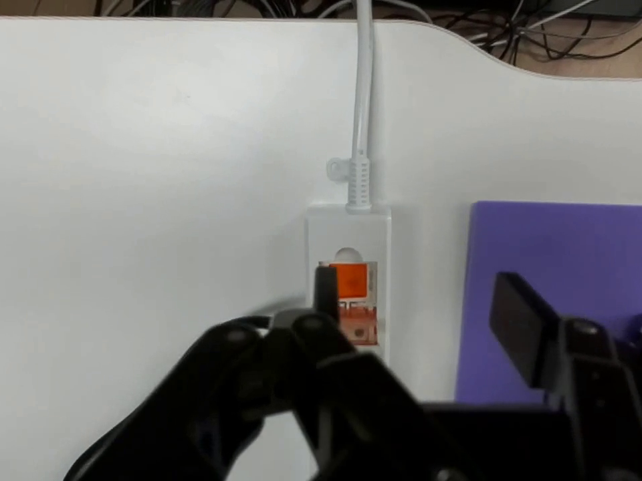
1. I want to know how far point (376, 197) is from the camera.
The depth is 29.9 cm.
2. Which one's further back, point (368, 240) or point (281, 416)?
I'd go with point (281, 416).
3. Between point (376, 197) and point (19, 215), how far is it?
Looks like 22.9 cm.
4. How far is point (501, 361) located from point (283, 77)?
That's roughly 22.3 cm.
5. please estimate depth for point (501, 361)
Maybe 31.5 cm.
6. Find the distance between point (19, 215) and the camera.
It's roughly 31.9 cm from the lens.
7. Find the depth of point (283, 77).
I'd say 28.8 cm.
